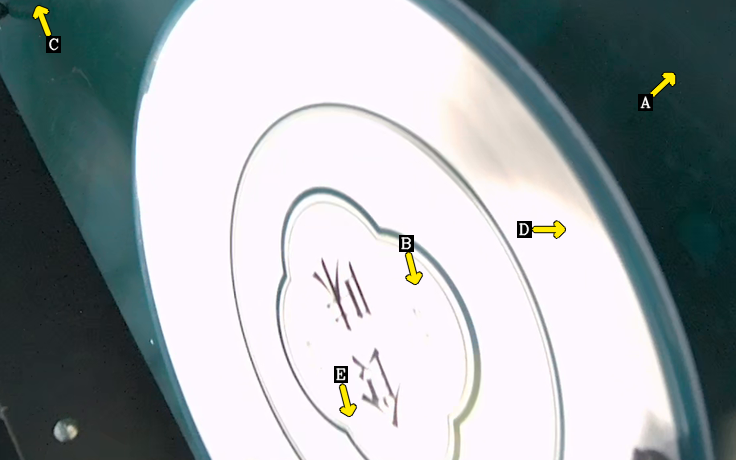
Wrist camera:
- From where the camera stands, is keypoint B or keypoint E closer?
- Keypoint B
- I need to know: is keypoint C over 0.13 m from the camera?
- Yes
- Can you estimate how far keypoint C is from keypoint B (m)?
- 0.274 m
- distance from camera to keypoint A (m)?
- 0.088 m
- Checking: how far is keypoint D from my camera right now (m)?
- 0.097 m
